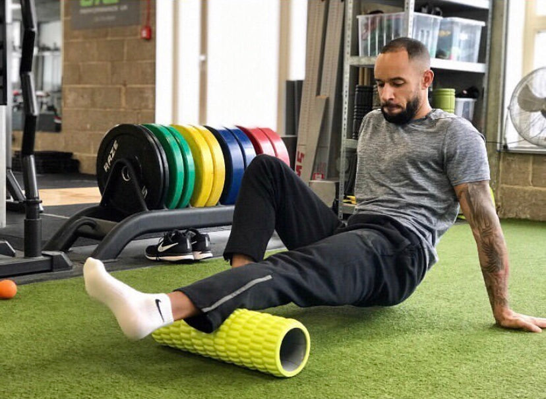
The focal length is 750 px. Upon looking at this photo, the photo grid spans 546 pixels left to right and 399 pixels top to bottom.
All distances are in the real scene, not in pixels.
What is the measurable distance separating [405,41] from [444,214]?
531 mm

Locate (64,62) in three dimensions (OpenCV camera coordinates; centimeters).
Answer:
(-227, -149, 820)

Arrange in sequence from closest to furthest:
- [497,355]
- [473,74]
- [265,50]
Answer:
1. [497,355]
2. [473,74]
3. [265,50]

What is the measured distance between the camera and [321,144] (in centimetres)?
527

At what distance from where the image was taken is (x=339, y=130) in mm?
5262

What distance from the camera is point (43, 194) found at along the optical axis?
6035mm

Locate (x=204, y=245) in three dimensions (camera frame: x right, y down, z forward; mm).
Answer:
(-306, 205, 3350)

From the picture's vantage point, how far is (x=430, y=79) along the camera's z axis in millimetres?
2221

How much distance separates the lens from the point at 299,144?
5.38 meters

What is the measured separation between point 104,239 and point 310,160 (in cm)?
229

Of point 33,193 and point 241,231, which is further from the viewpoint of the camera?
point 33,193

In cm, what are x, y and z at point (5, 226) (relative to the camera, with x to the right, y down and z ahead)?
(-150, 15, 425)

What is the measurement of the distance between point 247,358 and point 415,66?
979mm

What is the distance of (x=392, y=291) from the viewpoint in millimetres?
2178

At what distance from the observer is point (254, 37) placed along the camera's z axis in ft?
21.4

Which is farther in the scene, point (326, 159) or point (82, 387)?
point (326, 159)

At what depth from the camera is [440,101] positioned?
4.59 meters

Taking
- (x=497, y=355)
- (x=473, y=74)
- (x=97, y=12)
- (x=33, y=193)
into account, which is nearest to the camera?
(x=497, y=355)

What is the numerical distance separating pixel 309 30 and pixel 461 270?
8.76ft

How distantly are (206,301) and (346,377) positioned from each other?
0.37 metres

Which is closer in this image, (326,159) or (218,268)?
(218,268)

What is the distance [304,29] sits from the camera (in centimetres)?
610

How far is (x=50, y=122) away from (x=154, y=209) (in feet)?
18.1
